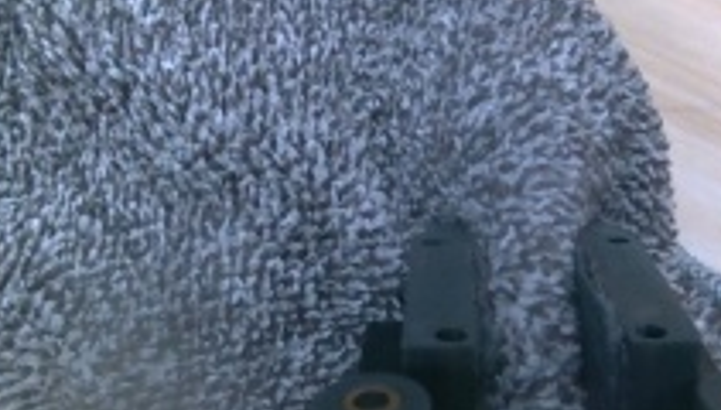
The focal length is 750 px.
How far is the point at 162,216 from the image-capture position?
0.364 ft

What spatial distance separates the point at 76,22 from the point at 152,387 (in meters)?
0.06

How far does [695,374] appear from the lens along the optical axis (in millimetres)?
68

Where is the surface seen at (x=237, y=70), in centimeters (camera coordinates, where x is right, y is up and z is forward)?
(-1.8, 2.0, 11.6)

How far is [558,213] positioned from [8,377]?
75mm

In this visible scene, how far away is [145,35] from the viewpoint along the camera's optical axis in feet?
0.40

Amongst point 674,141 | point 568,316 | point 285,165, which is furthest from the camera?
point 674,141

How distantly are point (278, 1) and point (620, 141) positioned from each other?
57 mm

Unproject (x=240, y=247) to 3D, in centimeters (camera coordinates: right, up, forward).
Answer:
(-1.6, -0.6, 10.4)

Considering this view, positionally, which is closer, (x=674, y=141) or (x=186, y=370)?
(x=186, y=370)

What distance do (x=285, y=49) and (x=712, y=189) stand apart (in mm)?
82

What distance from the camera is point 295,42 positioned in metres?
0.12

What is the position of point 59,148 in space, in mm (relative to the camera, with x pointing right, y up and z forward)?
(-44, 8, 117)

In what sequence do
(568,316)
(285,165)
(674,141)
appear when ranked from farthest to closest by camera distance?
1. (674,141)
2. (285,165)
3. (568,316)

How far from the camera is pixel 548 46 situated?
0.10 meters

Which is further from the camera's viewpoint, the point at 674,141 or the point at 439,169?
the point at 674,141

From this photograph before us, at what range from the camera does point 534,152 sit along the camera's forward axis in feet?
0.31

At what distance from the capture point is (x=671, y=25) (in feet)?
0.48

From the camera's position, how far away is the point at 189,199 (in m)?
0.11

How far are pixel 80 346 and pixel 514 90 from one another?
68mm

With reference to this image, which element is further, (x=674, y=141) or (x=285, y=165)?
(x=674, y=141)

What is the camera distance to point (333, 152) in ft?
0.35

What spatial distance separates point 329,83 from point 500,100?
1.04 inches
